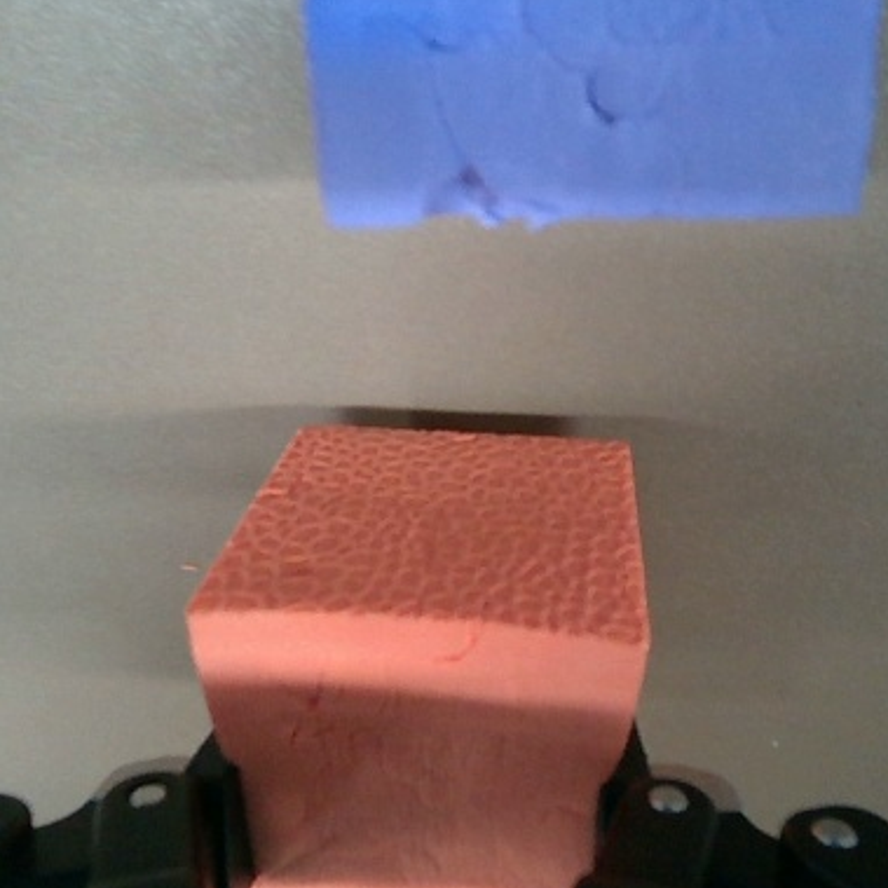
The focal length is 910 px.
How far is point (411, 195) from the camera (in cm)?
10.0
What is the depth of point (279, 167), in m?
0.159
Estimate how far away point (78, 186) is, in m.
0.161
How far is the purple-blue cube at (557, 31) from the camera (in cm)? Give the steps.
True size ≈ 5.9 cm
Edges: (305, 31), (877, 31)
Apparent size = 877 − 305 = 572 px
Distance from the camera = focal length × true size ÷ apparent size = 910 × 5.9 ÷ 572 = 9.4 cm
